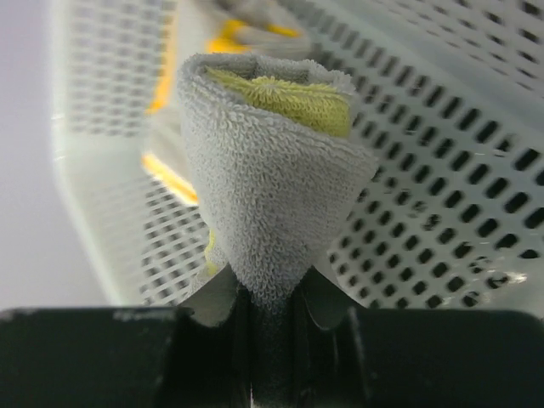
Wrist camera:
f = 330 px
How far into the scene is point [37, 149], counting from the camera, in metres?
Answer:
0.308 m
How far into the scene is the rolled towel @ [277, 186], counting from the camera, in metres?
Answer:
0.082 m
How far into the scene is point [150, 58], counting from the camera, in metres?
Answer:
0.266 m
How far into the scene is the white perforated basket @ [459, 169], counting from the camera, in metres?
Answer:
0.151 m
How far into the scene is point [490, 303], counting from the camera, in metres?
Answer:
0.155 m
